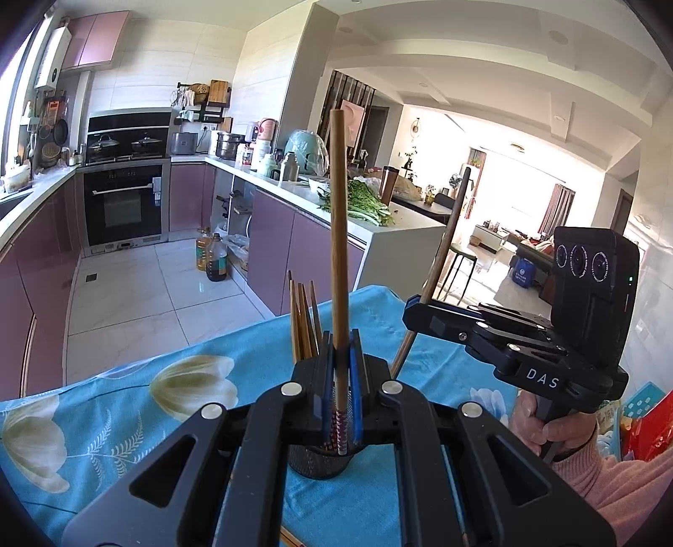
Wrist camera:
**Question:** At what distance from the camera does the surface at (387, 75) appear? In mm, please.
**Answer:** ~3001 millimeters

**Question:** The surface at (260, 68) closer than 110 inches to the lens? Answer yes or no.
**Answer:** Yes

